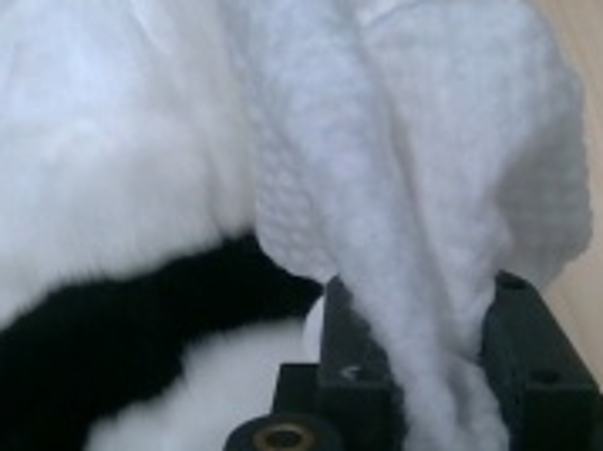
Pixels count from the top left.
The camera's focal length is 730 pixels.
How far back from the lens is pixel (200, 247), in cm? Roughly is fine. About 15 cm.
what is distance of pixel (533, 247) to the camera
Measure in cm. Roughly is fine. About 12 cm.
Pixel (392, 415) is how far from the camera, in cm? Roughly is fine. About 8 cm.
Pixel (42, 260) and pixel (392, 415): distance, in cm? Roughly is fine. About 10 cm.
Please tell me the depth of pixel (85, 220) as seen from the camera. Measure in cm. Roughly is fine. About 15 cm.
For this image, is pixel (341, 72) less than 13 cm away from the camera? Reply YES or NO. YES.
